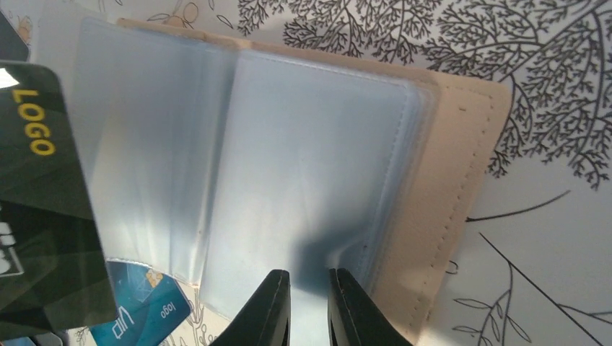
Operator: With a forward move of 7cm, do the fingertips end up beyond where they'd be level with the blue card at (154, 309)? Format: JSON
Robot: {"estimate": true}
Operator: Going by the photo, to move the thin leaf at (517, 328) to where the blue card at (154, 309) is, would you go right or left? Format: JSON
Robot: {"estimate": "left"}
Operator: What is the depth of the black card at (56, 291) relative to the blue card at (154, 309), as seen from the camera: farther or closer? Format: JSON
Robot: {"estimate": "closer"}
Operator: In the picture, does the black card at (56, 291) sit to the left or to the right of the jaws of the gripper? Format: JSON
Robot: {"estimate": "left"}
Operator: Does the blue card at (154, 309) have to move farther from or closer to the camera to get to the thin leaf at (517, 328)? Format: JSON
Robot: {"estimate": "closer"}
